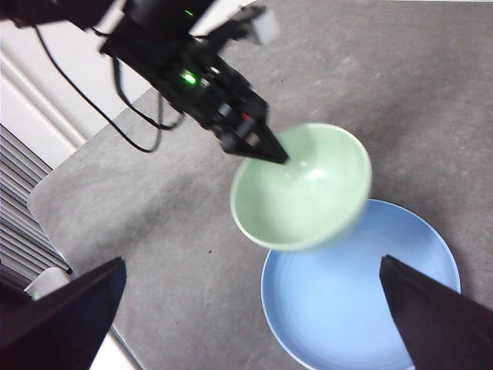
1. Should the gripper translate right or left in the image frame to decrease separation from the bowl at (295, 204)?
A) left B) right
B
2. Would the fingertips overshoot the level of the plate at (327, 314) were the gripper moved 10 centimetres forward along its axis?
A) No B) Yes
A
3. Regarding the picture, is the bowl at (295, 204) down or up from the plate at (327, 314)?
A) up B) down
A
